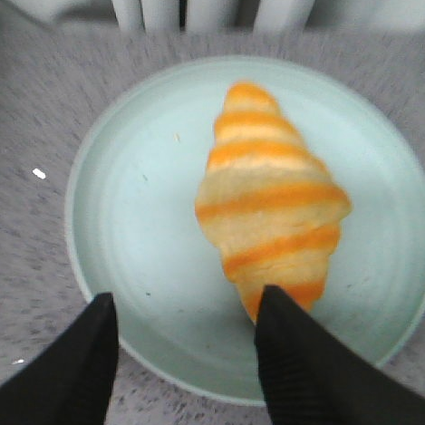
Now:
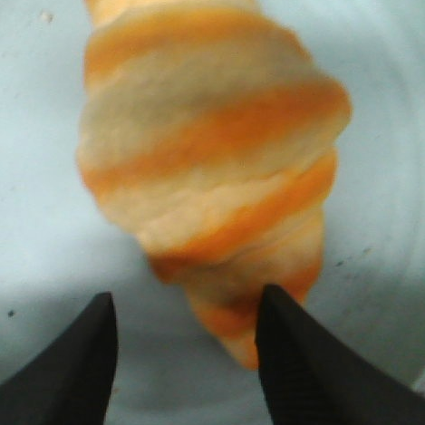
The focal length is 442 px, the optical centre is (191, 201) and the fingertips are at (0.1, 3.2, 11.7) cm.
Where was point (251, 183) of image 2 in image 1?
[287, 226]
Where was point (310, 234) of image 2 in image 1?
[319, 264]
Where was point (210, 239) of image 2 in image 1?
[260, 250]
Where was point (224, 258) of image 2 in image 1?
[266, 263]
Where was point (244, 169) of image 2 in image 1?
[284, 217]
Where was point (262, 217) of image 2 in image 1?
[291, 244]
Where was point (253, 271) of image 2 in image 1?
[281, 276]
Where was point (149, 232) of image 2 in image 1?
[228, 242]
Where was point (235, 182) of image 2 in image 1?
[278, 223]
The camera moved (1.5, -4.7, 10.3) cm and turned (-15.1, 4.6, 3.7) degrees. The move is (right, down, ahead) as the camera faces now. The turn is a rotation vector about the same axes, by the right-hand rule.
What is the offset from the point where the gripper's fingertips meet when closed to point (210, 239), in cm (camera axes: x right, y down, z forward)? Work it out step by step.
In image 1: (260, 250)
Lens distortion: small
Without the rotation = (260, 250) rotated by (15.1, -4.6, -3.7) degrees = (223, 129)
Disparity in y = 129 - 239 = -110 px
Pixels from centre = 129 - 201 = -72 px
Depth = (focal length * move down - pixels from centre * move ahead) / disparity = (442 * (-4.7) - (-72) * 10.3) / (-110) = (-2077.4 - (-741.6)) / (-110) = -1335.8 / (-110) = 12.1 cm
Right of the camera = (x - centre x) * depth / focal length = (210 - 191) * 12.1 / 442 = 0.5 cm
Down from the camera = (y - centre y) * depth / focal length = (239 - 201) * 12.1 / 442 = 1.0 cm
Offset = (right, down, depth) - fingertips = (0.5, 1.0, 12.1) - (0.1, 3.2, 11.7) = (0.4, -2.2, 0.4) cm
Would the fingertips close on that exact spot? no
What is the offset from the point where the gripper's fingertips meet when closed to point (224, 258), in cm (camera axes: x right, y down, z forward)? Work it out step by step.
In image 1: (266, 263)
Lens distortion: small
Without the rotation = (266, 263) rotated by (15.1, -4.6, -3.7) degrees = (230, 142)
Disparity in y = 142 - 258 = -116 px
Pixels from centre = 142 - 201 = -59 px
Depth = (focal length * move down - pixels from centre * move ahead) / disparity = (442 * (-4.7) - (-59) * 10.3) / (-116) = (-2077.4 - (-607.7)) / (-116) = -1469.7 / (-116) = 12.7 cm
Right of the camera = (x - centre x) * depth / focal length = (224 - 191) * 12.7 / 442 = 0.9 cm
Down from the camera = (y - centre y) * depth / focal length = (258 - 201) * 12.7 / 442 = 1.6 cm
Offset = (right, down, depth) - fingertips = (0.9, 1.6, 12.7) - (0.1, 3.2, 11.7) = (0.8, -1.6, 1.0) cm
Would the fingertips close on that exact spot? maybe
